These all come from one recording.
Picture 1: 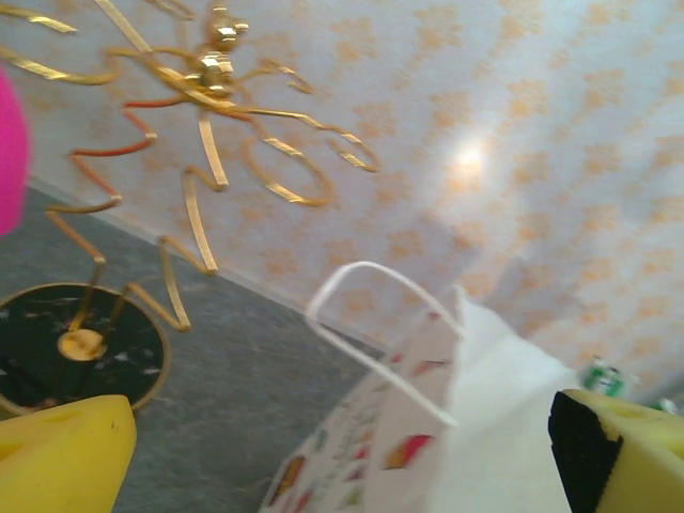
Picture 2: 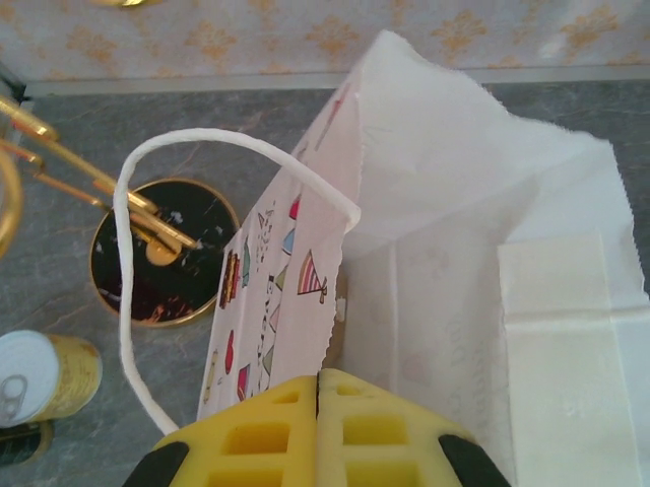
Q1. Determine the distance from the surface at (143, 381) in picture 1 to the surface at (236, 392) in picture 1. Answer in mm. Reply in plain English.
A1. Around 106 mm, point to point.

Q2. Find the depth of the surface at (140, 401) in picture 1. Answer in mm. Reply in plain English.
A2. I'd estimate 374 mm.

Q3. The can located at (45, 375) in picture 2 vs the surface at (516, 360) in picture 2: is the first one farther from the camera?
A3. yes

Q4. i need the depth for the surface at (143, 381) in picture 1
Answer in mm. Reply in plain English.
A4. Roughly 390 mm.

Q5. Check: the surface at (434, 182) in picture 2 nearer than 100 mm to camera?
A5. no

